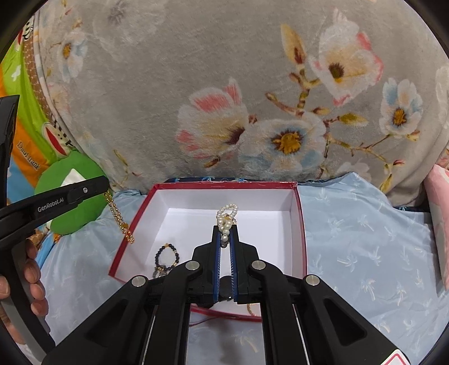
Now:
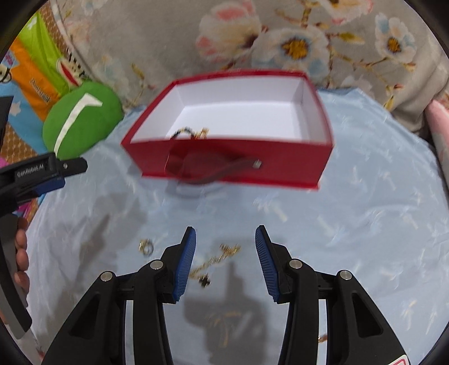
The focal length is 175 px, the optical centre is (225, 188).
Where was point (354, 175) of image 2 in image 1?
hidden
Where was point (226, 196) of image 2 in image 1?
[209, 328]
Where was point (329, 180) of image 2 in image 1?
hidden
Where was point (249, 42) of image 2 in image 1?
[234, 137]
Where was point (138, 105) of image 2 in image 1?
[124, 187]
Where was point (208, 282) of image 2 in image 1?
out of view
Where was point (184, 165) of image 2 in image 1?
hidden
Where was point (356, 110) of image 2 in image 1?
[349, 205]
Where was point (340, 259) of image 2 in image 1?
out of view
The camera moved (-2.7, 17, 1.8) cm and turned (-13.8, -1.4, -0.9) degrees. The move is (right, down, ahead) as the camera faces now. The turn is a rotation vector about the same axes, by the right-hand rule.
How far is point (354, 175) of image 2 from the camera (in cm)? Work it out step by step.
In image 1: hidden, so can't triangulate
Estimated depth: about 25.0 cm
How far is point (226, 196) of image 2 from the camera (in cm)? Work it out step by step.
In image 1: (209, 328)
Lens distortion: too large to triangulate
Estimated depth: about 26.4 cm
